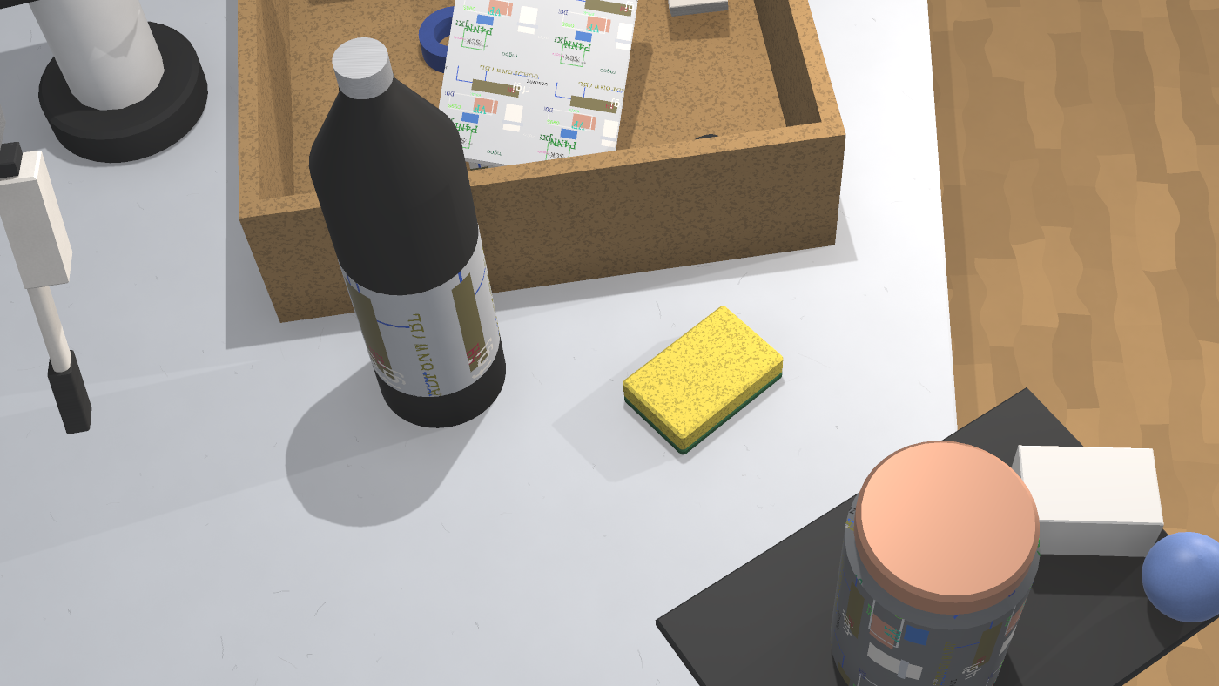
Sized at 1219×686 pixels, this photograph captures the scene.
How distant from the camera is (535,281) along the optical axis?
3.760 feet

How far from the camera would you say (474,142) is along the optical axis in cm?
113.2

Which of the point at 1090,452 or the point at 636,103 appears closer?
the point at 1090,452

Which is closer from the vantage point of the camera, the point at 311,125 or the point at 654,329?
the point at 654,329

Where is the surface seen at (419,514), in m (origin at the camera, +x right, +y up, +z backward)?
(-0.124, -0.112, -1.055)

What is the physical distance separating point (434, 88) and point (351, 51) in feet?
1.321

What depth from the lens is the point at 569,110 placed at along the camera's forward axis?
1.139 m

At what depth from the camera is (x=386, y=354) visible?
102.6 cm

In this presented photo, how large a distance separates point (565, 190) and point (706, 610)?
0.402m

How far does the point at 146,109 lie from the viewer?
1.221 metres

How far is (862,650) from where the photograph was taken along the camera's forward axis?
26.41 inches

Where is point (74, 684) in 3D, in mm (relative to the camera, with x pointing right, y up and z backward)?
(-332, -212, -1002)

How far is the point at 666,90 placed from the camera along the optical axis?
1.245 meters

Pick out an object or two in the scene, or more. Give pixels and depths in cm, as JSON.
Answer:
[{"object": "jar", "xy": [933, 568], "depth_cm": 61.1}, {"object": "ball", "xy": [1183, 576], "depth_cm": 69.9}]

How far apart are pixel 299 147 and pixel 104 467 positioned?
11.59 inches

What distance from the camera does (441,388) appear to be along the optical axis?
3.445 feet

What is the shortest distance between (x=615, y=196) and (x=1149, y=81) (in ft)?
4.762

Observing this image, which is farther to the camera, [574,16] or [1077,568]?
[574,16]
